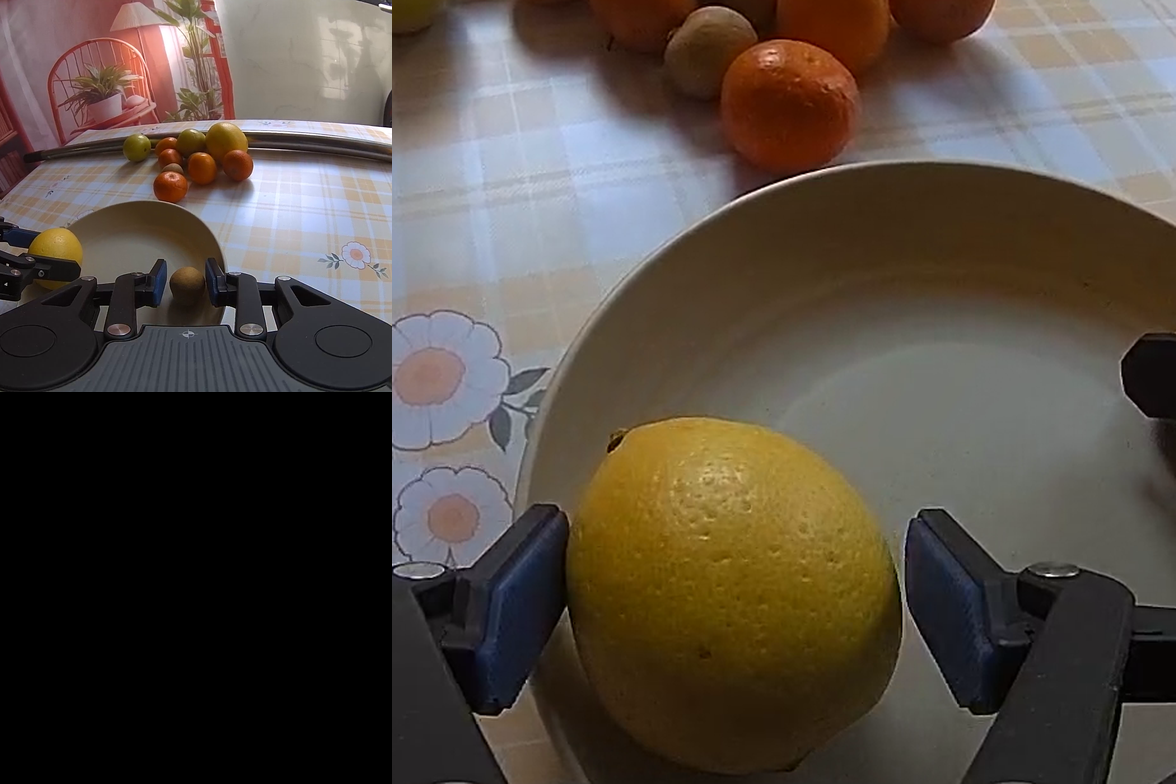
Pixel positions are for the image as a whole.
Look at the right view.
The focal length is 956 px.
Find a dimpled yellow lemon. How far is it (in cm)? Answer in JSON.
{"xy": [733, 593], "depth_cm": 12.1}
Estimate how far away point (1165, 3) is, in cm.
35.1
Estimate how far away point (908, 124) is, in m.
0.29
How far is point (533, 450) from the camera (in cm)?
17.5
